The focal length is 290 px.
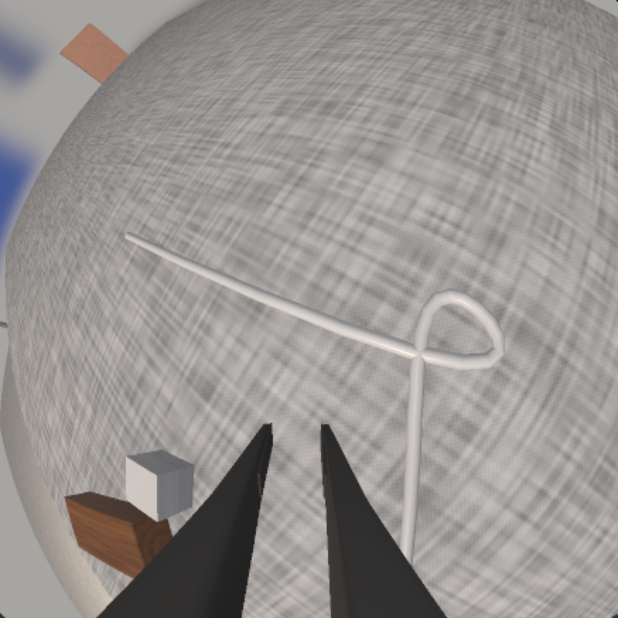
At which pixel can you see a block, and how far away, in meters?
[116, 531], 0.105 meters

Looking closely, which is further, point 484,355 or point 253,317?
point 253,317

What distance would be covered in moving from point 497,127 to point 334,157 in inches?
3.70

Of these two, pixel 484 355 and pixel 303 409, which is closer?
pixel 484 355

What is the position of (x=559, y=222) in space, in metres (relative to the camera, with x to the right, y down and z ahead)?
(0.113, -0.043, 0.093)

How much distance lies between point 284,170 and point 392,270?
0.09 metres

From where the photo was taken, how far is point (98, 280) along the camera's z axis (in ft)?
0.66

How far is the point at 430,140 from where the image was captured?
0.12 meters

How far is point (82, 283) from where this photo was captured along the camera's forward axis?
0.21 meters

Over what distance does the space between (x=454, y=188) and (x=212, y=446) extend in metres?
0.17

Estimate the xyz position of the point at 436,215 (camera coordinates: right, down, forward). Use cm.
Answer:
(5.6, -4.2, 11.5)

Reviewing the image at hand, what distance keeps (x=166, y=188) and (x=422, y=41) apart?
23.5 centimetres

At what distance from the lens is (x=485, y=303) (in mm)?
100

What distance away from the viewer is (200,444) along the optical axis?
129mm

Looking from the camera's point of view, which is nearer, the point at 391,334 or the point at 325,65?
the point at 391,334

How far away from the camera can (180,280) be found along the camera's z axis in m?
0.16

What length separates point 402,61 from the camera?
14.6 centimetres

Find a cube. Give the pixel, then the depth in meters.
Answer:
(159, 484), 0.103 meters

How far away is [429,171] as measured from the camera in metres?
0.12
